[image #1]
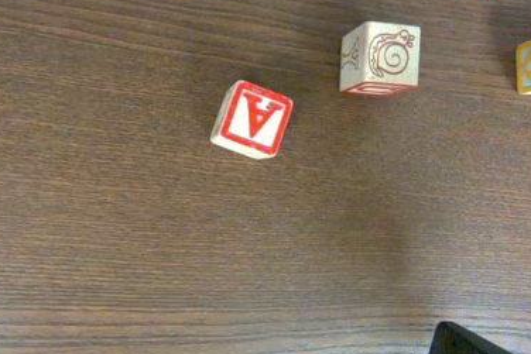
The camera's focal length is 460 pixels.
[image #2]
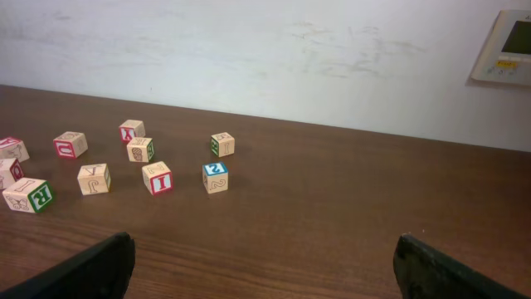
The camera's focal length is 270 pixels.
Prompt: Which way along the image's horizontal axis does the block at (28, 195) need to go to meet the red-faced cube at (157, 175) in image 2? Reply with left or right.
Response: Right.

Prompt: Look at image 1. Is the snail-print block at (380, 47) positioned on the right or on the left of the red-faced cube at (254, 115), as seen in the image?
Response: Right.

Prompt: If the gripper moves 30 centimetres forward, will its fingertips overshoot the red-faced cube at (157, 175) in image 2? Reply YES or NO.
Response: YES.

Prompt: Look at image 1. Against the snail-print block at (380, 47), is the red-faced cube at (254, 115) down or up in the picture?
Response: Down.

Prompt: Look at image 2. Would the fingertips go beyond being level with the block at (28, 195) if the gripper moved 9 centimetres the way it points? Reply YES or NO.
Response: NO.

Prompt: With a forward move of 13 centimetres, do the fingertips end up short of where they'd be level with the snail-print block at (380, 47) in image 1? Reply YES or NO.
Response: YES.

